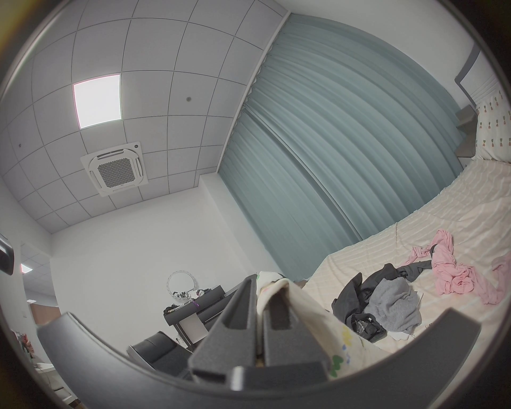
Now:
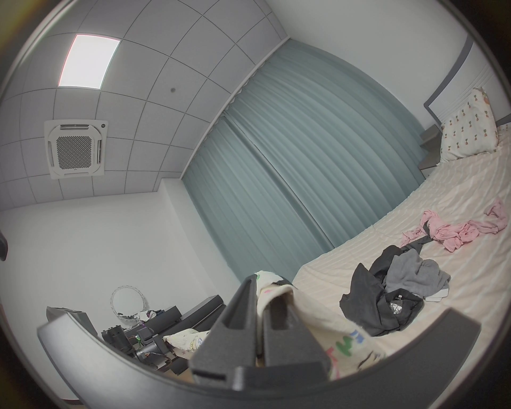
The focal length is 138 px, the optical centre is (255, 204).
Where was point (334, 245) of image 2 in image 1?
[362, 236]
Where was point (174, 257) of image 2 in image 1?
[219, 243]
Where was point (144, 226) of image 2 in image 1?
[190, 219]
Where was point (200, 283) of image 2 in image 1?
[241, 264]
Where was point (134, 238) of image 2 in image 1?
[183, 230]
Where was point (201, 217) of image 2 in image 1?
[239, 206]
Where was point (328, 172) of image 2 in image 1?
[354, 161]
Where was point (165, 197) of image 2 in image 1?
[205, 192]
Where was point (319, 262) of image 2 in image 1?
[341, 254]
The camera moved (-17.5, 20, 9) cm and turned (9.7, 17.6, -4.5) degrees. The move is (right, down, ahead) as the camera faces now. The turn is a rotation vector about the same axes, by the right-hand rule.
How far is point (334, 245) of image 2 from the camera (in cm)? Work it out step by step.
Same point in image 1: (362, 236)
Lens distortion: too large to triangulate
Depth by eye ≈ 139.0 cm
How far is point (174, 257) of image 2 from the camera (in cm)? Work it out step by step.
Same point in image 1: (219, 243)
Lens distortion: too large to triangulate
Depth by eye ≈ 209.7 cm
